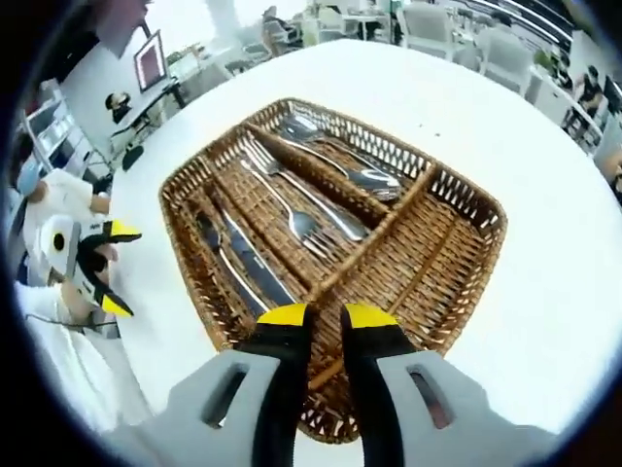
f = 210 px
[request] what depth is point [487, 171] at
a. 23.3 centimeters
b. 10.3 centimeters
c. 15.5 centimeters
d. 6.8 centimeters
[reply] a
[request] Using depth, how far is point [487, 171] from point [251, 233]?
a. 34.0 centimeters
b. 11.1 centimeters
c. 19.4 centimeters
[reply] a
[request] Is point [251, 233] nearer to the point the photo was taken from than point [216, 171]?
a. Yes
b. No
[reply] a
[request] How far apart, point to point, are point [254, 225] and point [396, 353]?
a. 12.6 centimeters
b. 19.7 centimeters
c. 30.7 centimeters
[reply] b
